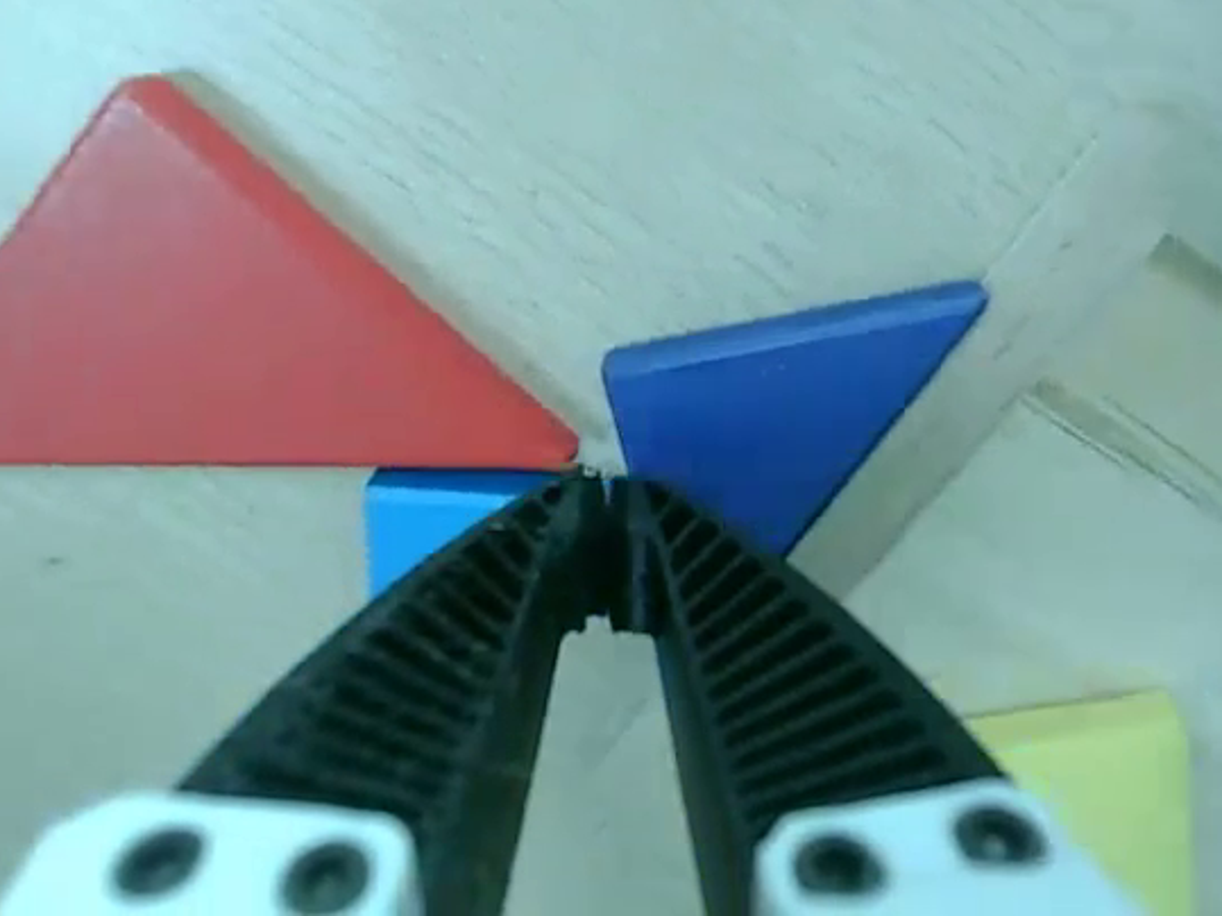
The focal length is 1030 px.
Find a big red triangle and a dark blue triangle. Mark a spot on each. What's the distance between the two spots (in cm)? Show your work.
Big red triangle: pixel (234, 327), depth ≈ 13.4 cm
Dark blue triangle: pixel (790, 406), depth ≈ 13.6 cm
Gap in the image plane ≈ 7.3 cm
Depth gap = 13.6 - 13.4 = 0.2 cm
Straight-line distance = sqrt(gap in the image plane^2 + depth gap^2) = sqrt(7.3^2 + 0.2^2) = 7.3 cm
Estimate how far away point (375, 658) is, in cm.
9.4
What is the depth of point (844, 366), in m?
0.134
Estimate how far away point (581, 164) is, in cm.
13.1
